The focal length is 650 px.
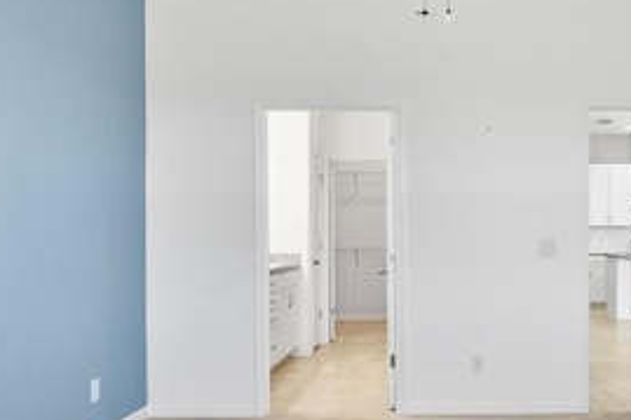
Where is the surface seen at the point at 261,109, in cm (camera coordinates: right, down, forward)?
(-29, -62, 427)

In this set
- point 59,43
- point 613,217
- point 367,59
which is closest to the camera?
point 59,43

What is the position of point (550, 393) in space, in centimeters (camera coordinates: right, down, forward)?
(147, 116, 379)

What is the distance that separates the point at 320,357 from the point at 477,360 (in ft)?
7.80

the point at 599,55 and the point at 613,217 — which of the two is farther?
the point at 613,217

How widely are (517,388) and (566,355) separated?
1.23ft

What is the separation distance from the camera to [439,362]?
155 inches

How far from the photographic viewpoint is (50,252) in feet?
11.0

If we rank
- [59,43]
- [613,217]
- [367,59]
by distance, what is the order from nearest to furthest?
[59,43] → [367,59] → [613,217]

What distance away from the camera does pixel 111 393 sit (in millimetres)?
3871

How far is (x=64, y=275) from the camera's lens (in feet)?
11.3

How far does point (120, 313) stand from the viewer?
398 centimetres

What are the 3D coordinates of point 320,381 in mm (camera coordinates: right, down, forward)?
(72, 1336, 5052)

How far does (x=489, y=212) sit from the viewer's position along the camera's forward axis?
394cm

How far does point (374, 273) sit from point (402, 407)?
4.88 m

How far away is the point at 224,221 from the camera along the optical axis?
4235 millimetres

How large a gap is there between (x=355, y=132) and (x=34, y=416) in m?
4.64

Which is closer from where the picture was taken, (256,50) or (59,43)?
(59,43)

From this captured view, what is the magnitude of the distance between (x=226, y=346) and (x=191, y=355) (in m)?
0.23

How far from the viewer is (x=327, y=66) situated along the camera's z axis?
4.18 metres

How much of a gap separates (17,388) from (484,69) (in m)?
2.98

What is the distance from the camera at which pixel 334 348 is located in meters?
6.52
